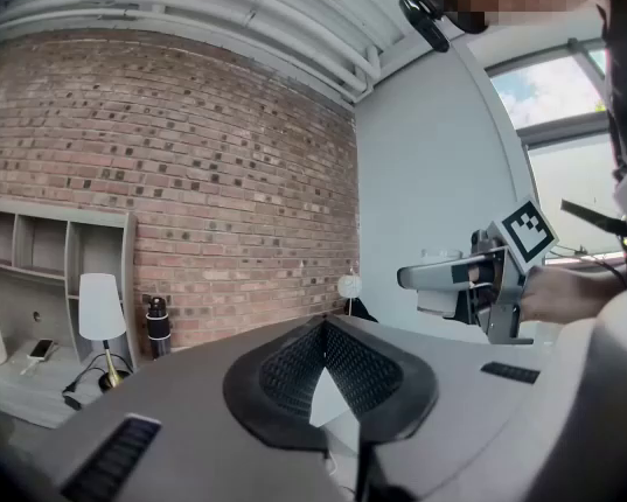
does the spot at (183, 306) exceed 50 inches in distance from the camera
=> no
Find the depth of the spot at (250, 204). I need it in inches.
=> 34.9
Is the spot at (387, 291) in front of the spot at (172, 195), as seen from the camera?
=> no
